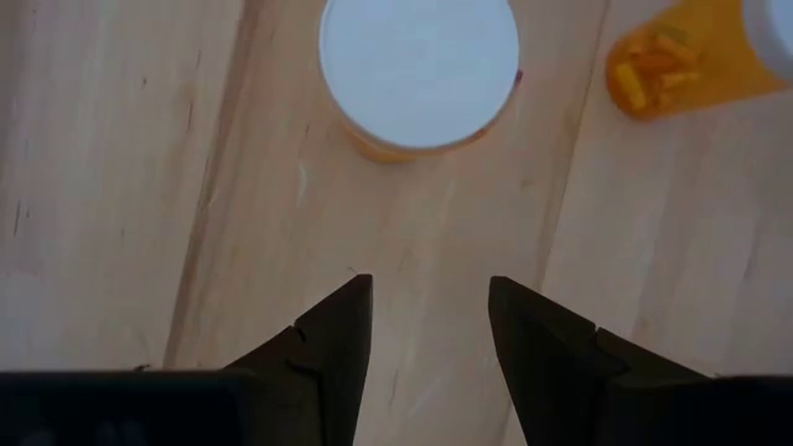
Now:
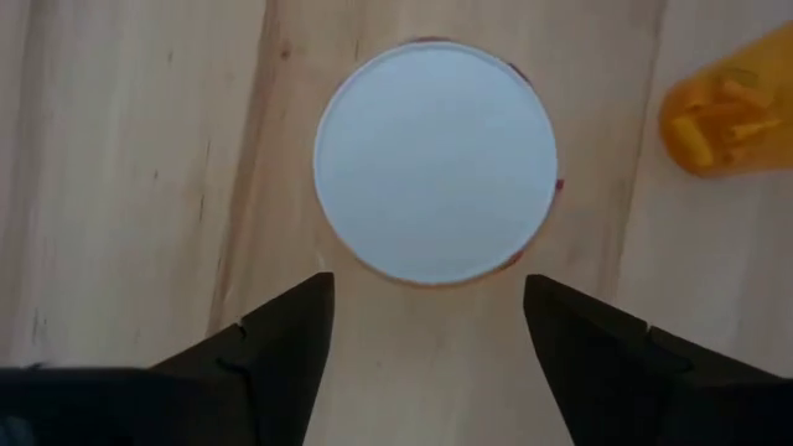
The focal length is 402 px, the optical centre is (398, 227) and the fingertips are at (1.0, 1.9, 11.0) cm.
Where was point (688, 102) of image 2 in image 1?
[629, 49]
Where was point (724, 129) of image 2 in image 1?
[656, 78]
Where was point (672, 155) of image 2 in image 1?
[613, 97]
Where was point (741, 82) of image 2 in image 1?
[672, 38]
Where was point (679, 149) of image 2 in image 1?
[619, 92]
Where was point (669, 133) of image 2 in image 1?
[613, 78]
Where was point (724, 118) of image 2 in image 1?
[656, 69]
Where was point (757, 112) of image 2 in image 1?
[684, 66]
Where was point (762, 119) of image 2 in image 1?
[687, 71]
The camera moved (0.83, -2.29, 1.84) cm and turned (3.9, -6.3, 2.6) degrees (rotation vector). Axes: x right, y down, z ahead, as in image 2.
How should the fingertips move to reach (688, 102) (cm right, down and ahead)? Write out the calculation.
Match in image 1: (629, 49)
Lens distortion: small
With the camera's turn undone = (629, 49) rotated by (-3.9, 6.3, -2.6) degrees = (676, 58)
Parallax in y = 58 - 102 = -44 px
Pixels from centre = 58 - 227 = -169 px
Depth = (focal length * move down - pixels from centre * move ahead) / parallax = (402 * (-2.29) - (-169) * 1.84) / (-44) = (-920.58 - (-310.96)) / (-44) = -609.62 / (-44) = 13.9 cm
Right of the camera = (x - centre x) * depth / focal length = (688 - 398) * 13.9 / 402 = 10.0 cm
Down from the camera = (y - centre y) * depth / focal length = (102 - 227) * 13.9 / 402 = -4.3 cm
From the fingertips = (right, down, depth) - fingertips = (10.0, -4.3, 13.9) - (1.0, 1.9, 11.0) = (9.0, -6.2, 2.9) cm
Between the fingers? no
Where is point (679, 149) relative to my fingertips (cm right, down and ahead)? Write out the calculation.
Match in image 1: (619, 92)
Lens distortion: small
With the camera's turn undone = (619, 92) rotated by (-3.9, 6.3, -2.6) degrees = (668, 102)
Parallax in y = 102 - 149 = -47 px
Pixels from centre = 102 - 227 = -125 px
Depth = (focal length * move down - pixels from centre * move ahead) / parallax = (402 * (-2.29) - (-125) * 1.84) / (-47) = (-920.58 - (-230)) / (-47) = -690.58 / (-47) = 14.7 cm
Right of the camera = (x - centre x) * depth / focal length = (679 - 398) * 14.7 / 402 = 10.3 cm
Down from the camera = (y - centre y) * depth / focal length = (149 - 227) * 14.7 / 402 = -2.9 cm
From the fingertips = (right, down, depth) - fingertips = (10.3, -2.9, 14.7) - (1.0, 1.9, 11.0) = (9.3, -4.8, 3.7) cm
Between the fingers? no
